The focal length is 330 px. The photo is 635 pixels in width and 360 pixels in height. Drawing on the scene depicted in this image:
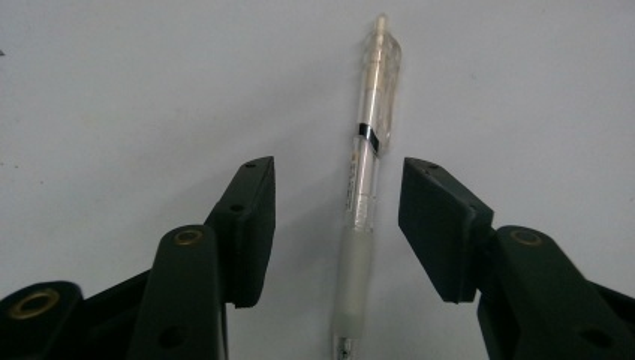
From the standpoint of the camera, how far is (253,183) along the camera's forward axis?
0.090 metres

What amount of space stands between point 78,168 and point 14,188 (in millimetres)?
30

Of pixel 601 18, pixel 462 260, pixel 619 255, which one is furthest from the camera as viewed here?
pixel 601 18

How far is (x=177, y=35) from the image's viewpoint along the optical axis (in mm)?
157

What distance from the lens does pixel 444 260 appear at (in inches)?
3.31

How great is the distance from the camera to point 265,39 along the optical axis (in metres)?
0.154

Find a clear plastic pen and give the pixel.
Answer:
(363, 186)

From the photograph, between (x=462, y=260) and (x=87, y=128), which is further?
(x=87, y=128)

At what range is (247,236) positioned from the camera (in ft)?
0.246

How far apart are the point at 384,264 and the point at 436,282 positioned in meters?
0.042

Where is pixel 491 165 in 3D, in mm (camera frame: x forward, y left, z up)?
(136, -73, 6)

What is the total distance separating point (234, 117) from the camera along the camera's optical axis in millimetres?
147

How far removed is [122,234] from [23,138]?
0.226 feet

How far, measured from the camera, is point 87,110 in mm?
151

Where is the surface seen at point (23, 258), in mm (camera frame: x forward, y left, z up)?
(138, 126, -34)

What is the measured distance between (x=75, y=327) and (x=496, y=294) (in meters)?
0.080

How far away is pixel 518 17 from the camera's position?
0.490 feet

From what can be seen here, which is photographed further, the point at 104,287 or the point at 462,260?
the point at 104,287
